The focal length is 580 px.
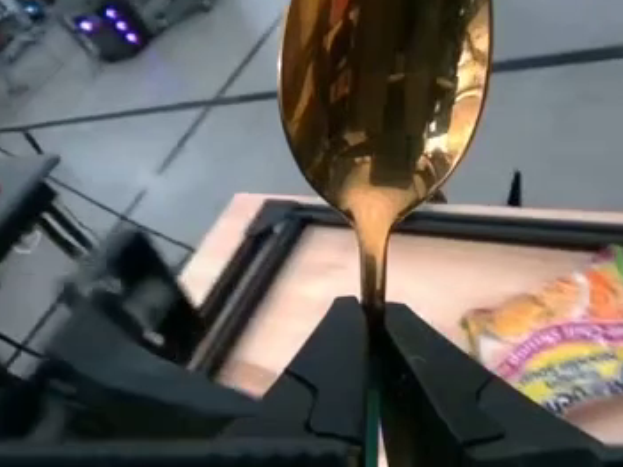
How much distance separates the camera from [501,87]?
2135mm

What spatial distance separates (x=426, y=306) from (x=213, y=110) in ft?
9.759

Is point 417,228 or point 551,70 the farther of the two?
point 551,70

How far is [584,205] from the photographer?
160.1 centimetres

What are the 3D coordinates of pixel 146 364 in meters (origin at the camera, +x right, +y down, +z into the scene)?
(-0.046, 0.037, 0.163)

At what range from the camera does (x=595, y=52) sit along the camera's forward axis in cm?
199.0

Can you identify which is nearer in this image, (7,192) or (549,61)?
(7,192)

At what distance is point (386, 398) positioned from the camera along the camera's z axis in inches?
3.50

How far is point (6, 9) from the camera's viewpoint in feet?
17.081

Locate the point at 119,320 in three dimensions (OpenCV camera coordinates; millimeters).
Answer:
(-62, 28, 187)

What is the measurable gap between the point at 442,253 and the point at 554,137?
143.9 centimetres

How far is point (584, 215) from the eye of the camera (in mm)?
513

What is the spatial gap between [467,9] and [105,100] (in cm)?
483.3

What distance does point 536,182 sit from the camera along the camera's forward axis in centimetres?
174.9

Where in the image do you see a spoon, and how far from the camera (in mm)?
(387, 75), 101 mm

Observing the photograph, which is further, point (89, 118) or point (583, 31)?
point (89, 118)

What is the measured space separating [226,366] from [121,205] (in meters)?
2.728

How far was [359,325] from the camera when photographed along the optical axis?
9.1cm
